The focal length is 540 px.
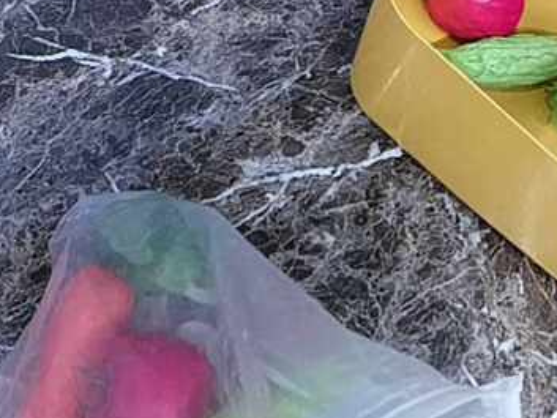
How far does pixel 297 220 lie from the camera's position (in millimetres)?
351

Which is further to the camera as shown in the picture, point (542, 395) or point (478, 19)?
point (478, 19)

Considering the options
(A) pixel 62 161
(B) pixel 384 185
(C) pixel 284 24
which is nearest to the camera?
(A) pixel 62 161

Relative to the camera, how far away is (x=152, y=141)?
0.350 meters

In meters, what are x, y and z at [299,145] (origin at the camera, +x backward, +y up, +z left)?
(-0.368, 0.043, -0.014)

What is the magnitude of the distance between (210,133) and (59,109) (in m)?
0.106

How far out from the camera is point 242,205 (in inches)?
13.68

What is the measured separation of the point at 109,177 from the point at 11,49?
0.130 meters

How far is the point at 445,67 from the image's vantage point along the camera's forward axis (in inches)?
10.60

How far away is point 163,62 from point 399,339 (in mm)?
249

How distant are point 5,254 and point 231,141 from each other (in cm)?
16.6

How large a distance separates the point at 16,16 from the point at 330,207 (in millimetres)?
274

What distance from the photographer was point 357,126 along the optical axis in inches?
15.00

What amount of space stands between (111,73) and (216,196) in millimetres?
117

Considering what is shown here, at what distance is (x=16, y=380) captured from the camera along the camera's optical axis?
28.5 centimetres

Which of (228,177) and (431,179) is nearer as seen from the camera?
(228,177)

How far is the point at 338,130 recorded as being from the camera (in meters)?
0.377

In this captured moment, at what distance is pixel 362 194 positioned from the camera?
36.5cm

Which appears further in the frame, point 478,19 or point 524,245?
point 478,19

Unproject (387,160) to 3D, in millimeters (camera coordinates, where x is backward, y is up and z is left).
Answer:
(-377, 35, -77)

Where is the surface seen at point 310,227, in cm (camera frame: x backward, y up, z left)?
(-35.1, -1.2, -2.0)

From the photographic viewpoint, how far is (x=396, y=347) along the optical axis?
33.6 cm

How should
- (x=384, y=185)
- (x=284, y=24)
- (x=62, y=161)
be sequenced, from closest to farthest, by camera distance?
(x=62, y=161) → (x=384, y=185) → (x=284, y=24)
